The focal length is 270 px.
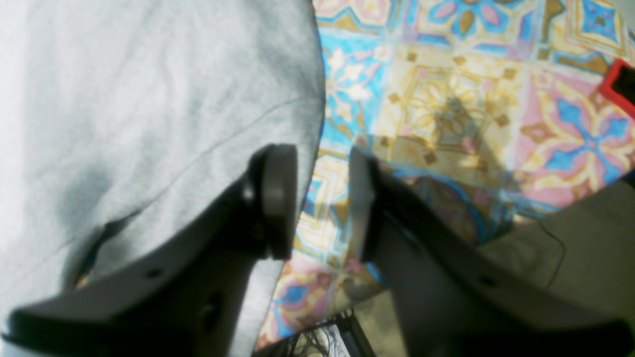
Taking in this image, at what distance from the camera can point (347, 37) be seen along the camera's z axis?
225 mm

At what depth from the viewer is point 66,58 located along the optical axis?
30.2 cm

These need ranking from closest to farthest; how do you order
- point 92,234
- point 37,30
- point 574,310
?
point 574,310 < point 92,234 < point 37,30

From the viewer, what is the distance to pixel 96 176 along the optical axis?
0.912 feet

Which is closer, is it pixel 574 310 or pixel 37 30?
pixel 574 310

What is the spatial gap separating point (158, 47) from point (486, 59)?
0.978ft

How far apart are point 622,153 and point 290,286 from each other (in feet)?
0.80

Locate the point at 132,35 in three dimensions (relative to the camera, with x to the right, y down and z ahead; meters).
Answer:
(-0.195, -0.151, 0.283)

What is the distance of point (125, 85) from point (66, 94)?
82mm

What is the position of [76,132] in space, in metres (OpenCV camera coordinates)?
(-0.260, -0.050, 0.290)

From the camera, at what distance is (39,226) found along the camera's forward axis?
0.29 m

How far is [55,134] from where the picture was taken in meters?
0.30

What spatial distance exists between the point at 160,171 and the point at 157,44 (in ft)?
0.43

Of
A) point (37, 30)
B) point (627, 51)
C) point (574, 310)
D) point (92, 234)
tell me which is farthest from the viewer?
point (37, 30)

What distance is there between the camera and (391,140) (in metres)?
0.21

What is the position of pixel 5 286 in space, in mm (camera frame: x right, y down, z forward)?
(-347, 119, 293)

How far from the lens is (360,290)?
0.669 ft

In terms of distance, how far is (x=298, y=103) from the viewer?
22.2cm

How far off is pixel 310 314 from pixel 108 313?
18.9 centimetres

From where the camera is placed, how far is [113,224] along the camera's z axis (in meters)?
0.26

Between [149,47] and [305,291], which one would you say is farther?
[149,47]

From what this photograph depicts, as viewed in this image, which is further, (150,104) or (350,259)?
(150,104)

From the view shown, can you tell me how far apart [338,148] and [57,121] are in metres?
0.32
